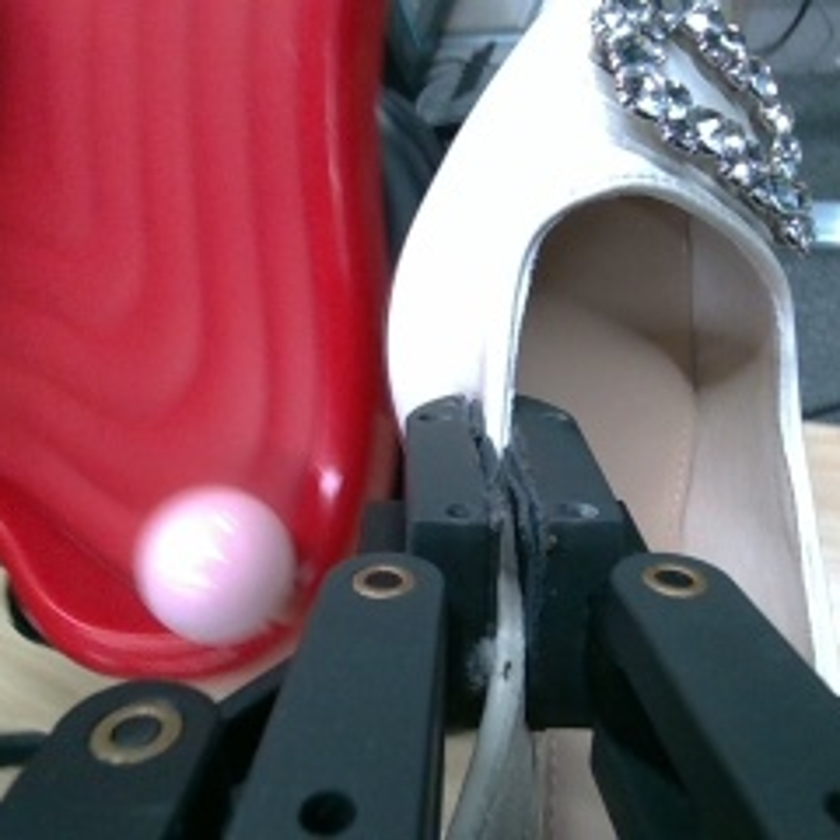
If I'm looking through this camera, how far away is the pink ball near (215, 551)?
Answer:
15.3cm
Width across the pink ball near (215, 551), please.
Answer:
3.0cm
